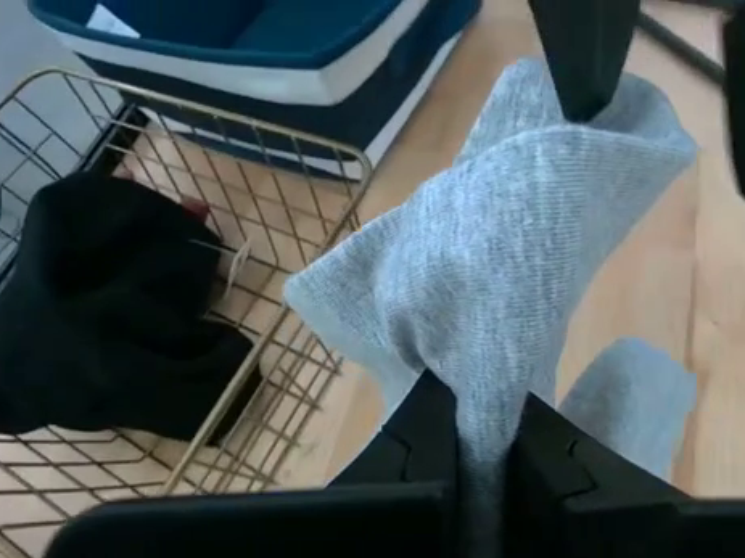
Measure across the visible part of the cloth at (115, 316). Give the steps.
True size ≈ 15.5 cm
Endpoints: (53, 423), (181, 207)
Size in pixels = √((181 − 53)² + (423 − 207)²) = 251 px
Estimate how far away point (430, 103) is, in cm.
44.1
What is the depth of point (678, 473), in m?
0.271
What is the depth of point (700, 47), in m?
0.409
